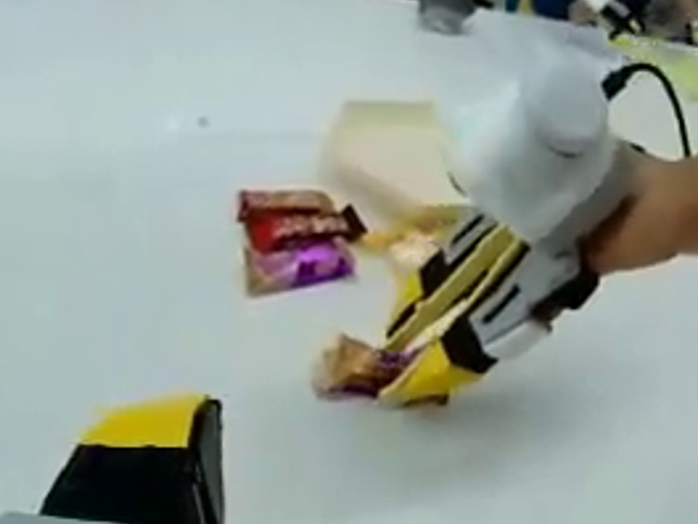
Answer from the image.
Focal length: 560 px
What's farther from the viewpoint: the surface at [379, 255] or the surface at [64, 324]? Return JSON. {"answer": "surface at [379, 255]"}
Can you estimate how far the surface at [194, 493] is from the surface at [6, 199], in m? A rough figure will do. Return JSON. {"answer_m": 0.42}
If you stretched a string from the surface at [308, 271] straight to the surface at [456, 459], how long would it be, in m? A rough figure will do. Return JSON. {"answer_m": 0.17}
How far back from the lens is the surface at [308, 271], in m? A rough figure will do. Return JSON. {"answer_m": 0.41}
Give an estimate of the distance between the surface at [64, 324] and the surface at [379, 255]. (in m) A rough figure will do. Return JSON. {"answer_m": 0.25}
Estimate depth: the surface at [196, 350]. (in m) A rough figure will do. Return JSON. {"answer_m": 0.35}
I'd like to know which is nearer the camera: the surface at [194, 493] or the surface at [456, 459]. Return JSON. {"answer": "surface at [194, 493]"}
how far away is the surface at [6, 199] from the camera in this shot
(in m) A rough figure will do. Return JSON. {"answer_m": 0.40}
